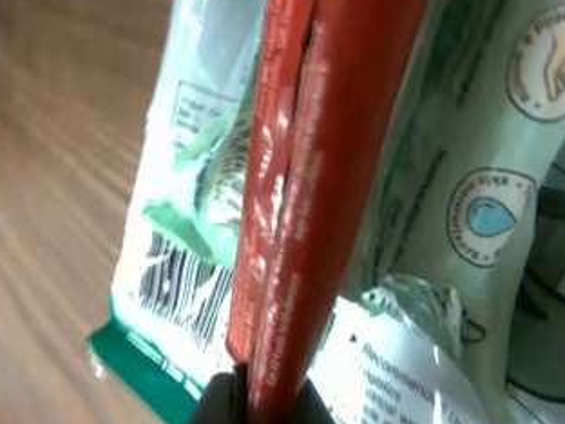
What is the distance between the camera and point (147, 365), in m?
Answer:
About 0.175 metres from the camera.
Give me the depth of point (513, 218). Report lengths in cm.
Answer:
Approximately 8.1 centimetres.
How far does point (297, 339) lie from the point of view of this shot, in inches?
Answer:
The depth is 3.0 inches.
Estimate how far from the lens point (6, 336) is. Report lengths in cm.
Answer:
30.4 centimetres, roughly.
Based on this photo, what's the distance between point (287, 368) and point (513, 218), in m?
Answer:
It comes to 0.037 metres.
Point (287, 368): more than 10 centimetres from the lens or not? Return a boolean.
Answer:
false
